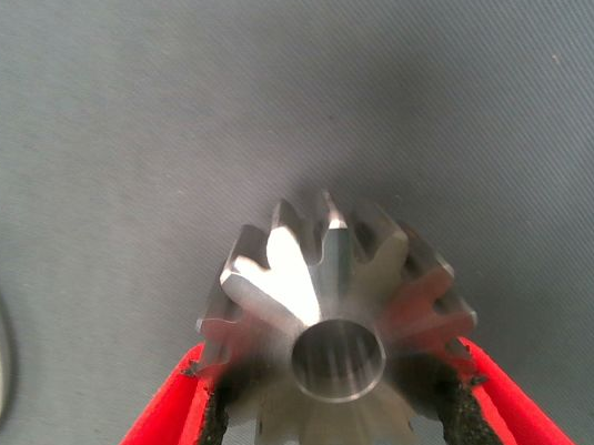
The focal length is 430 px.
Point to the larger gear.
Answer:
(334, 340)

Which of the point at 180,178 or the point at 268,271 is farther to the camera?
the point at 180,178

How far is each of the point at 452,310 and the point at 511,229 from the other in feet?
0.236

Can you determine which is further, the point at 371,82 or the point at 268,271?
the point at 371,82

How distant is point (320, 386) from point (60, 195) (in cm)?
8.9

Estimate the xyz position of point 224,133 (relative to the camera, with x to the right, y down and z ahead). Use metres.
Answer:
(-0.020, -0.024, 0.116)

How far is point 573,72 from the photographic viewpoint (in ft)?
0.384

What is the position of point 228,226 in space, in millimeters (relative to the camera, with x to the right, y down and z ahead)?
(-20, 1, 124)

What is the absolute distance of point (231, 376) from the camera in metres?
0.073

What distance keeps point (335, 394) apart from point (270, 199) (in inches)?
2.43

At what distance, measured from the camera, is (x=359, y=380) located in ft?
0.248

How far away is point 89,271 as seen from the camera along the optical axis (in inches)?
4.90

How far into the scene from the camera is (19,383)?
13.3 centimetres

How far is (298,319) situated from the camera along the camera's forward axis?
0.233ft

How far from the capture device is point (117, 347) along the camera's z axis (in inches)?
5.25

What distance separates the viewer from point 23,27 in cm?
10.3

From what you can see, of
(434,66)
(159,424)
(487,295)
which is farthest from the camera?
(487,295)

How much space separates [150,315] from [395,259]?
9.0 cm
